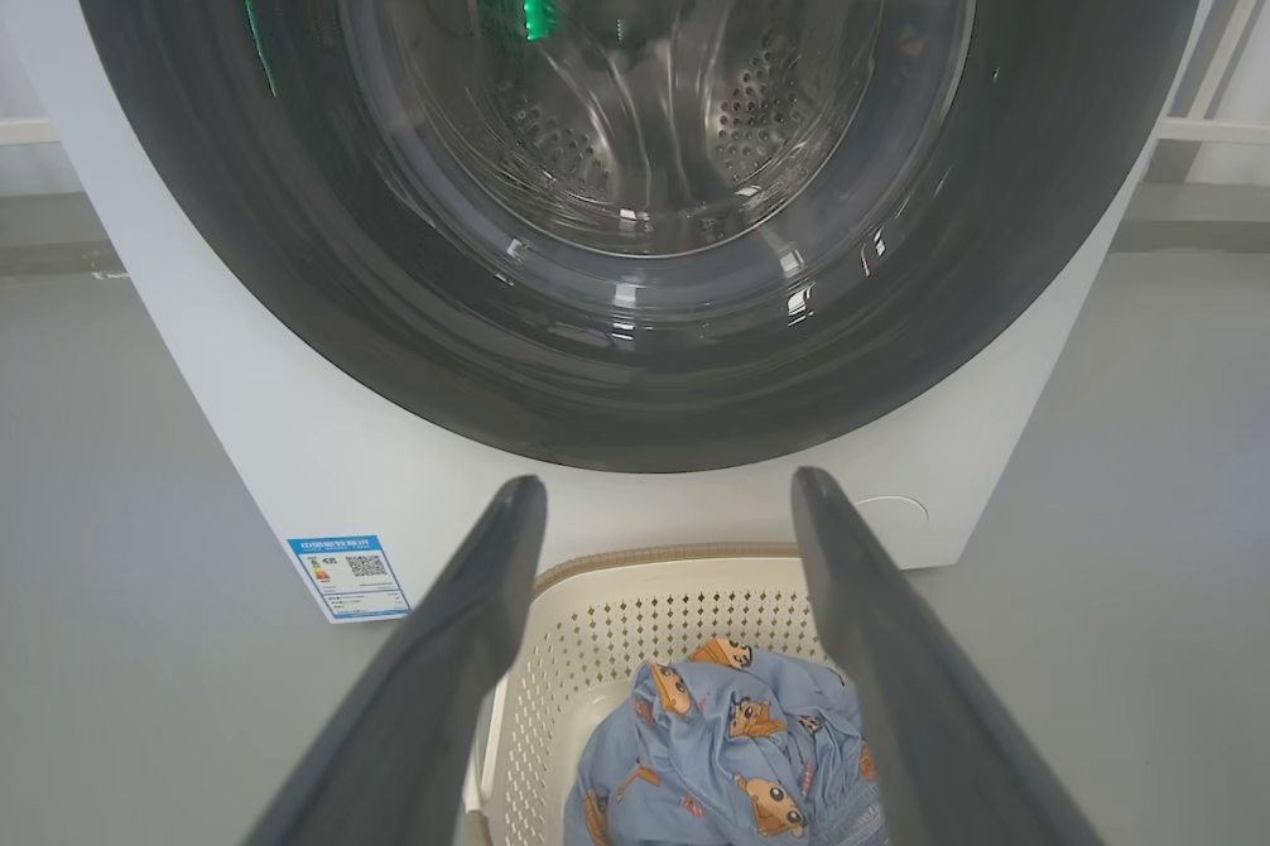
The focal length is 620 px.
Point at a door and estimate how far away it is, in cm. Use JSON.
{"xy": [635, 355], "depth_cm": 38.1}
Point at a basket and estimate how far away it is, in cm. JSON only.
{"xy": [624, 625], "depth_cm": 48.8}
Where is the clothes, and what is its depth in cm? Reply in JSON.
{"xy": [726, 745], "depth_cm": 38.8}
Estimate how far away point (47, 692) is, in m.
0.491
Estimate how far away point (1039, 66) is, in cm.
29.3
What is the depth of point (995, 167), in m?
0.324
